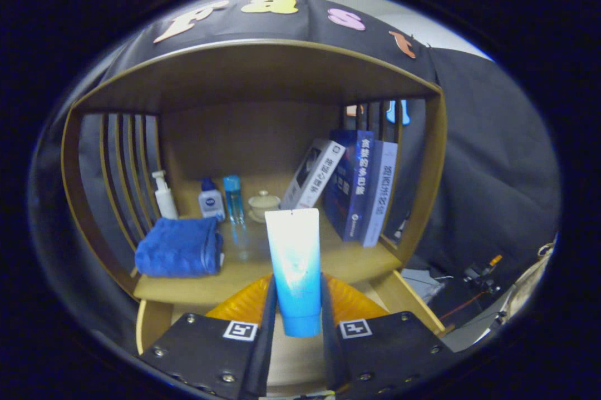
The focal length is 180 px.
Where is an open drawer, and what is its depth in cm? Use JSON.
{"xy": [407, 294], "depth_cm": 26.9}
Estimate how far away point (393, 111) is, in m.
0.554
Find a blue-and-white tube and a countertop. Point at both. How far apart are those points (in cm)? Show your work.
Blue-and-white tube: pixel (294, 266), depth ≈ 12.2 cm
Countertop: pixel (249, 259), depth ≈ 33.9 cm
Offset across the image ≈ 11.8 cm
Depth offset = 33.9 - 12.2 = 21.7 cm
Distance = √(offset across the image² + depth offset²) = √(11.8² + 21.7²) = 24.7 cm
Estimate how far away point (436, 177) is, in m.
0.228
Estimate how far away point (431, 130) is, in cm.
21.1
